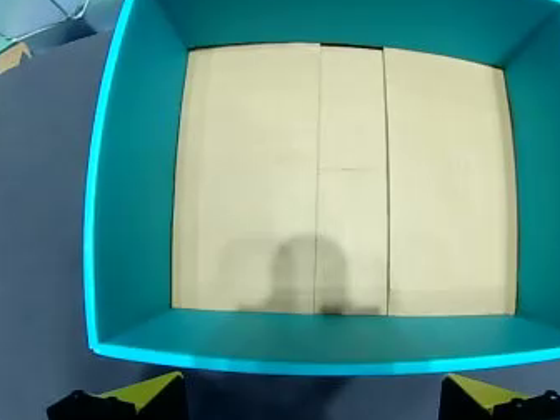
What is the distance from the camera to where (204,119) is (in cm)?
35.1

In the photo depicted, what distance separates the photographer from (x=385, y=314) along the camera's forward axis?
12.22 inches

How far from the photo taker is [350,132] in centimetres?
33.4

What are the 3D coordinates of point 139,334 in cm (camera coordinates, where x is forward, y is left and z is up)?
(23.4, 10.6, -8.7)

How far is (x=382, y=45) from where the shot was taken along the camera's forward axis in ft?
1.097

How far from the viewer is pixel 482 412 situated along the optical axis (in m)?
0.066

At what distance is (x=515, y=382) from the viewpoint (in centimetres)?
29.2

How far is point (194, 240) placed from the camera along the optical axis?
338mm

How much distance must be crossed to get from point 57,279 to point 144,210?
0.618 ft

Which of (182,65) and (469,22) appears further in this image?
(182,65)

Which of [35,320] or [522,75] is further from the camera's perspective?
[35,320]

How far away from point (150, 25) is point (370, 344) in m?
0.313

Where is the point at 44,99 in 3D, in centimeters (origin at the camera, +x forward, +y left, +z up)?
(39.1, 32.9, 16.1)

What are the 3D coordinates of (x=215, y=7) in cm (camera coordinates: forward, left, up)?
(29.0, 6.6, 19.1)

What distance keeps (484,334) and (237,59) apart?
351 mm

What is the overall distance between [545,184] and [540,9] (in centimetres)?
16.7

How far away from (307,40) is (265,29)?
0.153 feet

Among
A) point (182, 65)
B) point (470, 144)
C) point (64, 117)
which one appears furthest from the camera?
point (64, 117)

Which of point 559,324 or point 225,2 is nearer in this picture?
point 559,324

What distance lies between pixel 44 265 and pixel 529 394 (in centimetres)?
60.1

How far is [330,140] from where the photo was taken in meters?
0.335

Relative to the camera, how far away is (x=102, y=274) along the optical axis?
0.711 ft

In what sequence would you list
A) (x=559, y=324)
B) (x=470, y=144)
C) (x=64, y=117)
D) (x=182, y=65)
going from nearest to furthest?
1. (x=559, y=324)
2. (x=470, y=144)
3. (x=182, y=65)
4. (x=64, y=117)
